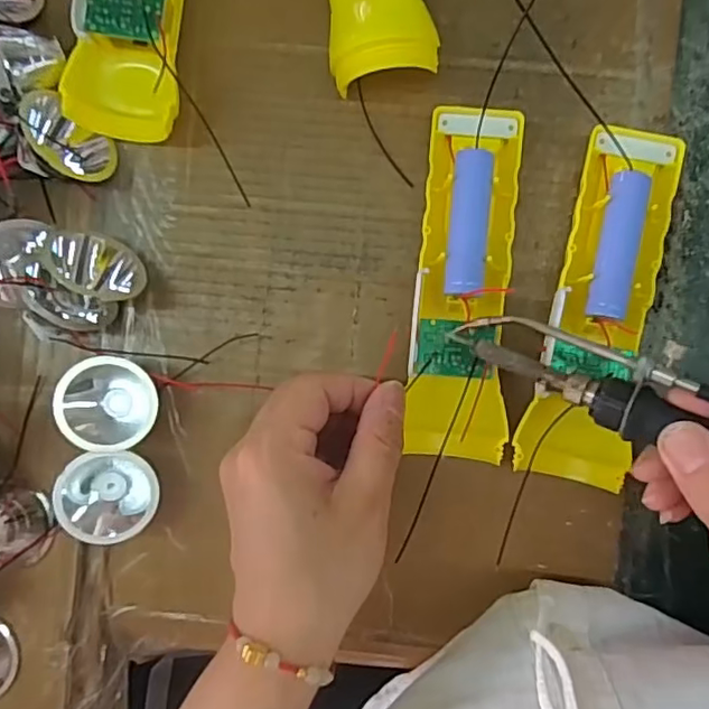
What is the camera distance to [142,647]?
13.19 inches

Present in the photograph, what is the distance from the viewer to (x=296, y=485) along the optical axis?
0.23 meters

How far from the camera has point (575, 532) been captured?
304 millimetres

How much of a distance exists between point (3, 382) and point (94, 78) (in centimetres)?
15.1

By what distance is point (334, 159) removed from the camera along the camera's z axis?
0.31 m

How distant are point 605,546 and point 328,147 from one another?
238 mm

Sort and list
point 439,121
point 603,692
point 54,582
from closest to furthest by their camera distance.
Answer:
point 603,692 → point 439,121 → point 54,582

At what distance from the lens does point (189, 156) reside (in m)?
0.32

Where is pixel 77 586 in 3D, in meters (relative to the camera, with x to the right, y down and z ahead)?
(-0.136, 0.115, 0.323)

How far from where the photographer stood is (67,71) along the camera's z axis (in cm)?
29.8

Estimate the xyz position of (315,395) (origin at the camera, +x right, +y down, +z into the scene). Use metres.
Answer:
(-0.015, 0.017, 0.255)

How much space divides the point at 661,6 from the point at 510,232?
12.3 cm

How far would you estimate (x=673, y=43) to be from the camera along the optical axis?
0.28 metres

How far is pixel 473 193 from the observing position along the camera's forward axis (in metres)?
0.28

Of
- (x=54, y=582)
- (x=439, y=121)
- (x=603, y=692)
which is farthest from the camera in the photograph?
(x=54, y=582)

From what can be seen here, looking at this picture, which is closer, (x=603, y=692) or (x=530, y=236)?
(x=603, y=692)

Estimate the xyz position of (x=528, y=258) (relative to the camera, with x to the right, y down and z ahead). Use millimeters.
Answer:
(84, -46, 299)

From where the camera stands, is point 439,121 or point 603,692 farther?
point 439,121

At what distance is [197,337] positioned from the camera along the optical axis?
32.1 cm

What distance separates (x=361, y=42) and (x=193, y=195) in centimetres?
10.8

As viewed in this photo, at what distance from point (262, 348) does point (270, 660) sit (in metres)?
0.15

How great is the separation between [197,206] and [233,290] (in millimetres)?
45

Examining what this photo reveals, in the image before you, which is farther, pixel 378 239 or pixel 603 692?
pixel 378 239
